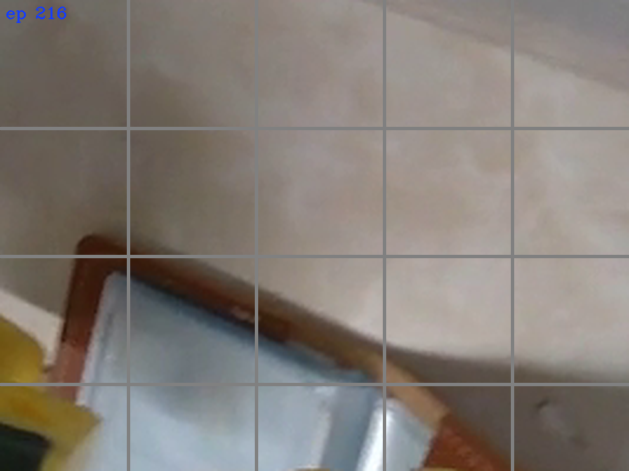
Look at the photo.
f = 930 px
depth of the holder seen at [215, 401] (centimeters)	21
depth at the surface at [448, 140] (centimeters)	19
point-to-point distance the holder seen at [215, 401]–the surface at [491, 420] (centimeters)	6
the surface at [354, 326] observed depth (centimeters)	20
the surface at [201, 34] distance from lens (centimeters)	21
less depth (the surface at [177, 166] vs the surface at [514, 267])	surface at [514, 267]
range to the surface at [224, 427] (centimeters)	21
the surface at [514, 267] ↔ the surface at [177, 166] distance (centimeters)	8
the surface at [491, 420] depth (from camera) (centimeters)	19
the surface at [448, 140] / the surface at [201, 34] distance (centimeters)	6
